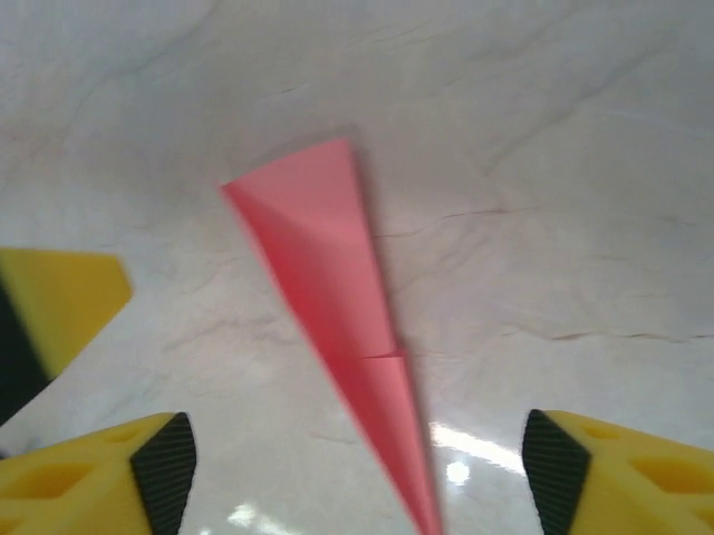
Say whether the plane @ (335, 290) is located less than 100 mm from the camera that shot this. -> No
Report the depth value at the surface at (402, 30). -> The depth is 192 mm.
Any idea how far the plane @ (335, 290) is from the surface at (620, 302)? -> They're about 121 mm apart.
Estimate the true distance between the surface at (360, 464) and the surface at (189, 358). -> Somewhere around 132 mm.
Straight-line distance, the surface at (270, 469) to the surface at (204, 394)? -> About 64 mm.
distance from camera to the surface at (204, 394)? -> Close to 273 mm.
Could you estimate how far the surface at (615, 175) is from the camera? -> The surface at (615, 175) sits about 152 mm away.
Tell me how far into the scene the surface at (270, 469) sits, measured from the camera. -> Depth: 246 mm.
